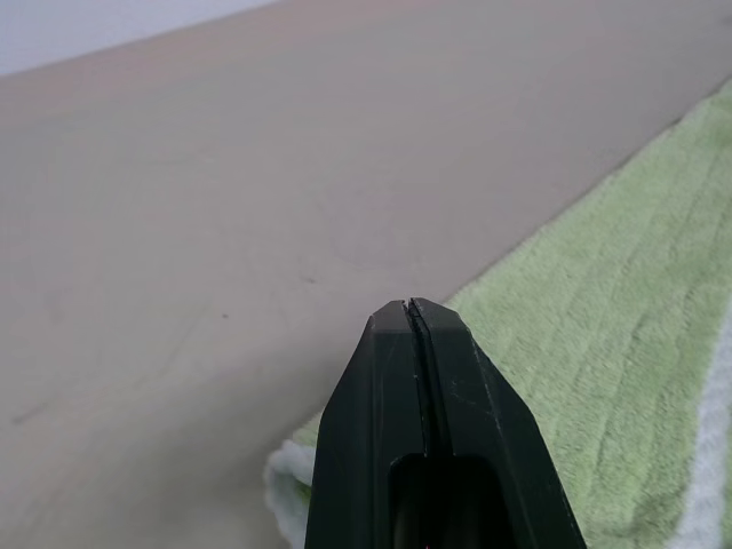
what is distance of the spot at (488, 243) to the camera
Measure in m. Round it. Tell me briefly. The camera is separated from the spot at (488, 243) by 0.22 meters.
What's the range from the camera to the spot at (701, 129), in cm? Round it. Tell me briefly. Looking through the camera, the spot at (701, 129) is about 25 centimeters away.
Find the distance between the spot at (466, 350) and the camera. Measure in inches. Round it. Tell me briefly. Seen from the camera, the spot at (466, 350) lies at a depth of 3 inches.
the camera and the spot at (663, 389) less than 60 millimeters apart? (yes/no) No.
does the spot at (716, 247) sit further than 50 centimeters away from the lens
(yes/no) No.
